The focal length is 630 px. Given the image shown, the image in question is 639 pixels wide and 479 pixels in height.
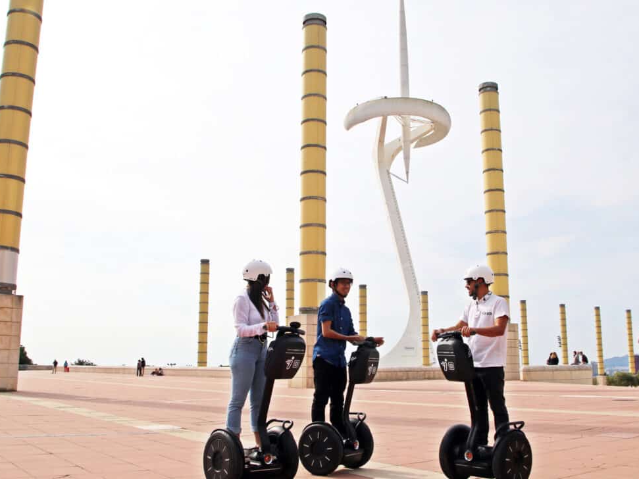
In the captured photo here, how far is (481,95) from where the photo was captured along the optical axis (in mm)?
26878

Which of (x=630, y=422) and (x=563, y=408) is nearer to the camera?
(x=630, y=422)

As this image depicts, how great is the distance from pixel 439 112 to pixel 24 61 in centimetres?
1714

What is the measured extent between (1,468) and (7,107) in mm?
14400

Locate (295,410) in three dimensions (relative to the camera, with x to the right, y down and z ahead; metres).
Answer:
(-0.39, 2.80, 10.25)

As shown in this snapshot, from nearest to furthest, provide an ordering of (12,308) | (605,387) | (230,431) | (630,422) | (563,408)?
(230,431) → (630,422) → (563,408) → (12,308) → (605,387)

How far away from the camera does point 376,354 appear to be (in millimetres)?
5018

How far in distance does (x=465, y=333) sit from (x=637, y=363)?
192ft

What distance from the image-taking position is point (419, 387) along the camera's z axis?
19.5 m

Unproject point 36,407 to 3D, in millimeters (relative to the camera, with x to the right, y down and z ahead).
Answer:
(-4891, 2909, 11040)

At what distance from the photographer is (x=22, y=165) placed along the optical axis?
1712 centimetres

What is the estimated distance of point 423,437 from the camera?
7.06 meters

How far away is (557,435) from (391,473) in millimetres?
2988

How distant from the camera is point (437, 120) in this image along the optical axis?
28.2 m

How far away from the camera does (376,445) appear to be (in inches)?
253

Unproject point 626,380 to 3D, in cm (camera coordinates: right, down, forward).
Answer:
(1773, 814, 3558)

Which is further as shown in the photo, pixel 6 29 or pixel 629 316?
pixel 629 316

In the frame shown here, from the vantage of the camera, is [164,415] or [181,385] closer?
[164,415]

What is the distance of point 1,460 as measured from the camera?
5.42 meters

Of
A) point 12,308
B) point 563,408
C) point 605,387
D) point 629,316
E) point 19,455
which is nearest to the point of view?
point 19,455

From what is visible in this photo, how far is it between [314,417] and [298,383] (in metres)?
14.3

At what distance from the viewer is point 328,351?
16.7 feet

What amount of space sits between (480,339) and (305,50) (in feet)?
61.2
